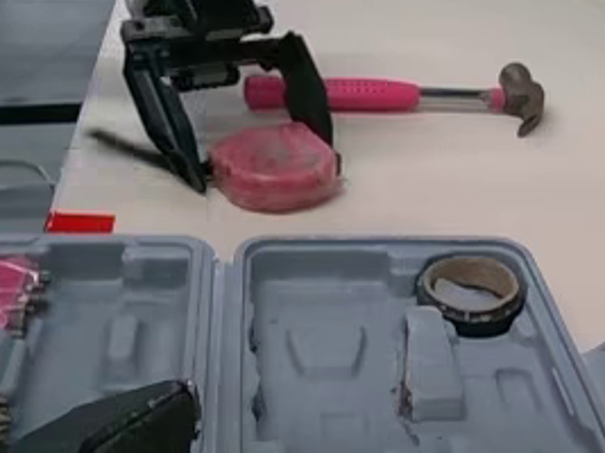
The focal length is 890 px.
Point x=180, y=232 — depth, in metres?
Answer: 0.405 metres
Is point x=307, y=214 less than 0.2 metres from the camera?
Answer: Nope
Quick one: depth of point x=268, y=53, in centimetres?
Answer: 49.1 centimetres
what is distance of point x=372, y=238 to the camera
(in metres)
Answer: 0.364 metres
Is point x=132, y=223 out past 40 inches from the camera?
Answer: Nope
